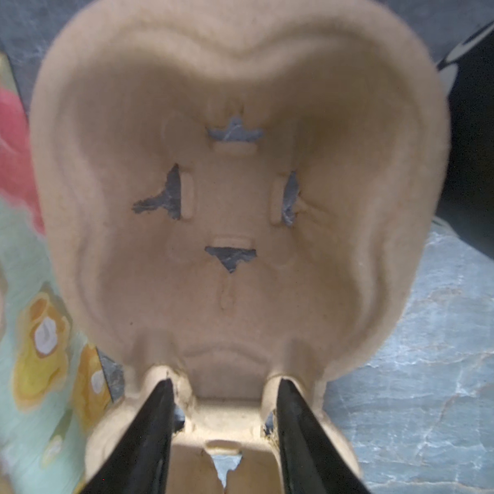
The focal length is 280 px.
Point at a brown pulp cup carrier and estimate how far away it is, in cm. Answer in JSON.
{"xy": [234, 251], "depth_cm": 12.3}
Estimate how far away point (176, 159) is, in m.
0.111
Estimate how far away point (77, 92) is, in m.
0.067
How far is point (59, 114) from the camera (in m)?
0.067
